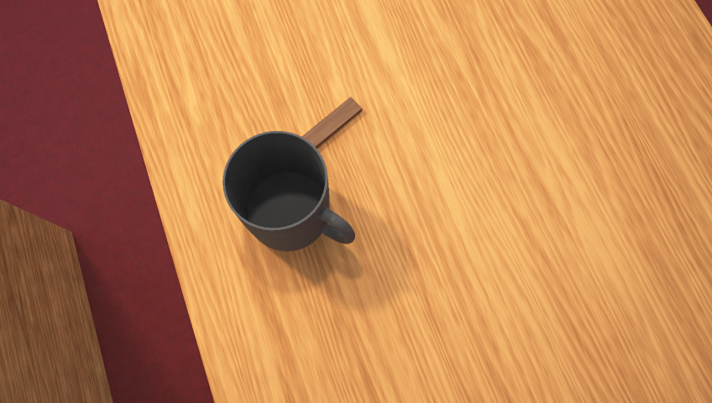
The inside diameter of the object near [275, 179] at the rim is 8 centimeters.
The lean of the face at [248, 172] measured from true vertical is 1 degree.
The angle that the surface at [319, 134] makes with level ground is 0 degrees.
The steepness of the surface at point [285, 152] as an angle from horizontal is 89 degrees.
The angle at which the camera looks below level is 74 degrees.
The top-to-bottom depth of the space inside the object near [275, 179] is 9 centimeters.
